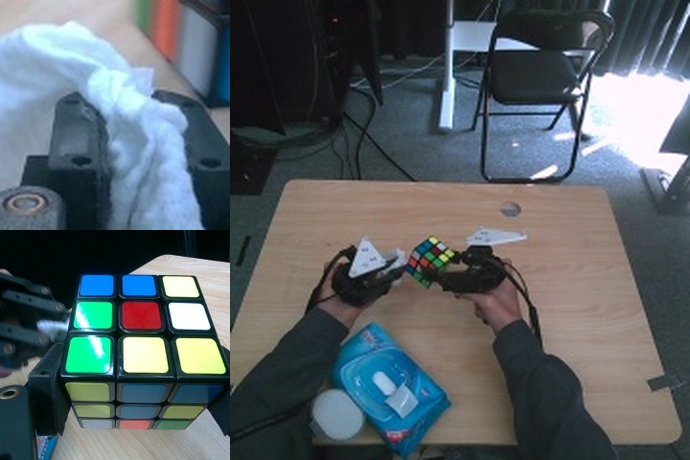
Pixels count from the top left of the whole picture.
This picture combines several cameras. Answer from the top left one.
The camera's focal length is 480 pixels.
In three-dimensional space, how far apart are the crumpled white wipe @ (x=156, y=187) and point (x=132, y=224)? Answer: Approximately 0.009m
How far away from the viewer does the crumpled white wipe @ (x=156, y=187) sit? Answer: Approximately 0.079m
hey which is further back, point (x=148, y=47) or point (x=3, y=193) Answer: Point (x=148, y=47)
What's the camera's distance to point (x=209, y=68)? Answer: Approximately 0.090m
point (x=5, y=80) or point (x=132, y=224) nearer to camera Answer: Point (x=132, y=224)
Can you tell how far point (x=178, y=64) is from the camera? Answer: Approximately 0.101m
